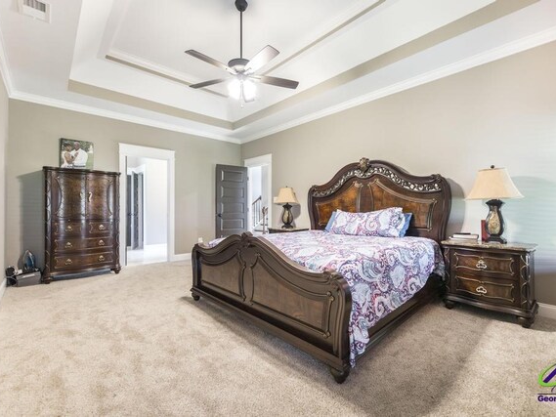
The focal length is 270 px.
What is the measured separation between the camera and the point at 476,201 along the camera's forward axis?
312cm

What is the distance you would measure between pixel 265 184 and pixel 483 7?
691 cm

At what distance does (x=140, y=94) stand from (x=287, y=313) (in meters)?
4.59

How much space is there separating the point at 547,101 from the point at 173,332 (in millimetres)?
4189

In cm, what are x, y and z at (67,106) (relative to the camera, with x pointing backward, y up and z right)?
(-459, 168, -346)

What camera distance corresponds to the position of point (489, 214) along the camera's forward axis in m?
2.74

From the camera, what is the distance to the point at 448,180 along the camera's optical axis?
334 centimetres

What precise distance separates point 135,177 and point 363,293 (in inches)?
316

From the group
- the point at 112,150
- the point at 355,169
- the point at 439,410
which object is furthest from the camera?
the point at 112,150

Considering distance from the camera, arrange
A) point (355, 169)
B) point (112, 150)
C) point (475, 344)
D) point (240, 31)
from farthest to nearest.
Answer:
1. point (112, 150)
2. point (355, 169)
3. point (240, 31)
4. point (475, 344)

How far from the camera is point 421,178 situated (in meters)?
3.42

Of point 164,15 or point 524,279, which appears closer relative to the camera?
point 524,279

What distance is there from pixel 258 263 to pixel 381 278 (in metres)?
0.99

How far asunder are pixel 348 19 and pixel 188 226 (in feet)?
15.3

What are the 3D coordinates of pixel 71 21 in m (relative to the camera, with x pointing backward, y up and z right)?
(-2.69, 1.80, -1.98)

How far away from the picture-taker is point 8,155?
4101mm

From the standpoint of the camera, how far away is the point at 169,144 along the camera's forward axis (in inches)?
223

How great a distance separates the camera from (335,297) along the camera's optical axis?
1.68 m

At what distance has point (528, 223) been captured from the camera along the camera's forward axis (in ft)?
9.00

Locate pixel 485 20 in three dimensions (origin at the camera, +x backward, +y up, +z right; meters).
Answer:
(-2.55, 1.78, 1.97)

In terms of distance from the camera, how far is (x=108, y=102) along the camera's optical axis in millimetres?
4545

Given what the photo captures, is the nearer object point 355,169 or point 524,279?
point 524,279
